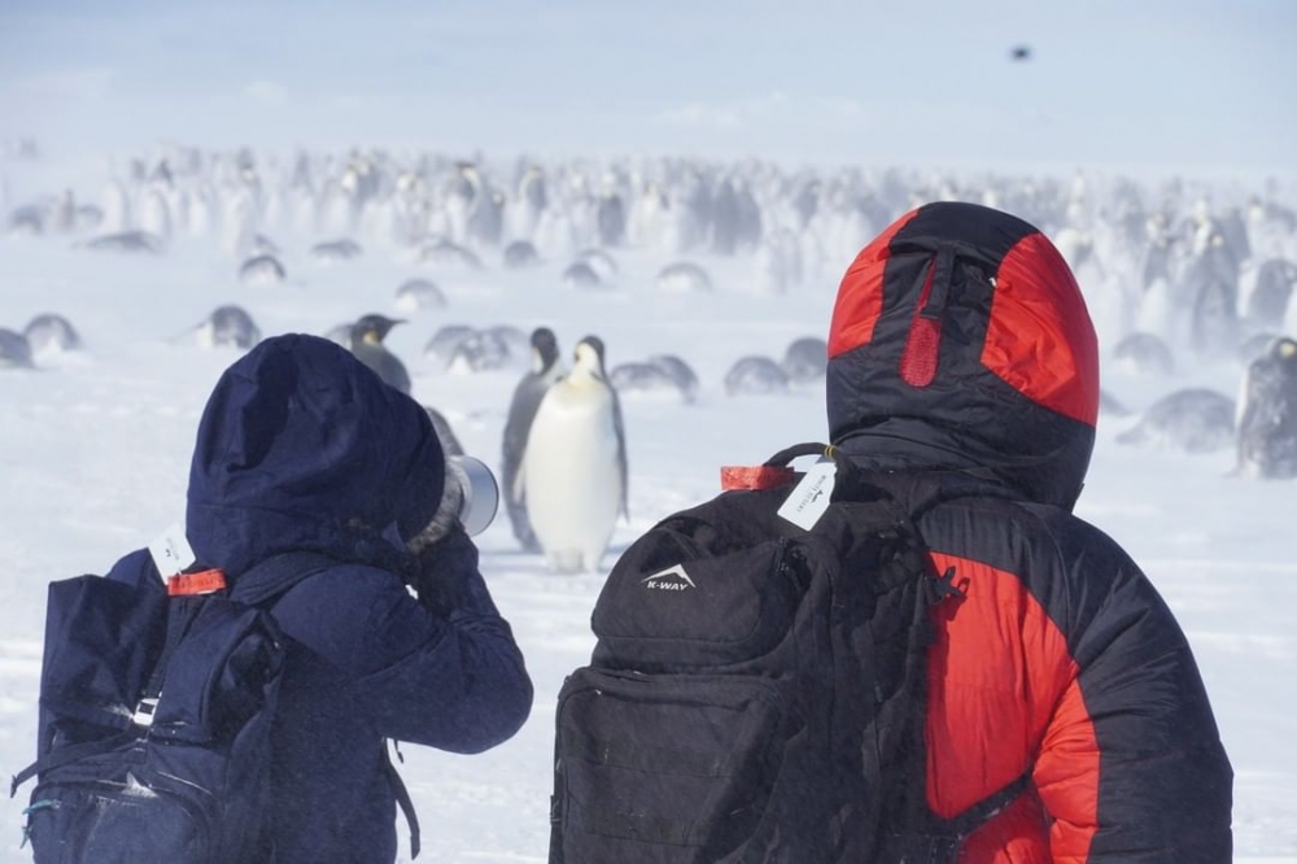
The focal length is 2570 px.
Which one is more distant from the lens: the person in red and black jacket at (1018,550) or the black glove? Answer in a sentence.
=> The black glove is more distant.
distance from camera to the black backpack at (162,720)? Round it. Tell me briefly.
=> 3.0 meters or so.
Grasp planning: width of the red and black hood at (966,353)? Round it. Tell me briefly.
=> Just about 0.3 meters.
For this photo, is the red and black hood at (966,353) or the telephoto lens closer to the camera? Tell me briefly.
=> Should be the red and black hood.
